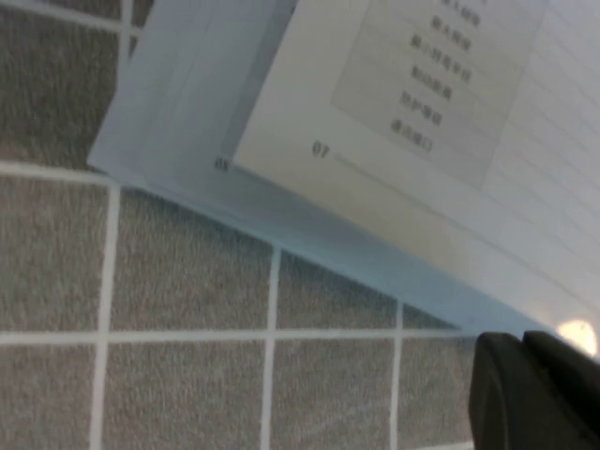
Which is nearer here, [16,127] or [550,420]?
[550,420]

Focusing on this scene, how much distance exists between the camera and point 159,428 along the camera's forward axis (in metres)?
0.17

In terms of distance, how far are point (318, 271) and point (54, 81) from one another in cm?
10.3

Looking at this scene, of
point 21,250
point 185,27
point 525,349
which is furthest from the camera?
point 185,27

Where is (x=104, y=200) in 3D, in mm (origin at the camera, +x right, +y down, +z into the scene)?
(-56, -10, 167)

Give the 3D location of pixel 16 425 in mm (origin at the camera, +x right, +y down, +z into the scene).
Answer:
(-75, 51, 152)

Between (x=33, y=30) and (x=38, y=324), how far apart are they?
8.2 cm

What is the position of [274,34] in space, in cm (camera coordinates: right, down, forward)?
(-0.8, -6.9, 19.6)

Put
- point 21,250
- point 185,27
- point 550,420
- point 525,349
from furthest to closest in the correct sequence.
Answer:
point 185,27
point 21,250
point 525,349
point 550,420

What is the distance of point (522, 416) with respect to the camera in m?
0.08

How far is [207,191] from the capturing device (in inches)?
7.16

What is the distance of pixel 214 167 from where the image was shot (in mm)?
183

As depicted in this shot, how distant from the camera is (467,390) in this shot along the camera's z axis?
23.2cm

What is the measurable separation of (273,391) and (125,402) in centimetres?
4.8

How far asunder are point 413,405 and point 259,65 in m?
0.14

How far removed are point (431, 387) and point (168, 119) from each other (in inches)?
5.58

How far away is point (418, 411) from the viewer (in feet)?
0.72

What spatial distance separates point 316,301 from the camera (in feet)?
0.65

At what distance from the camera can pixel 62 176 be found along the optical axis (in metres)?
0.16

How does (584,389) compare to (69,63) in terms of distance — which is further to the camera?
(69,63)

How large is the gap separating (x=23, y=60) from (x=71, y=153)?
0.03 metres

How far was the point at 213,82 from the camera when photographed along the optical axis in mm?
185
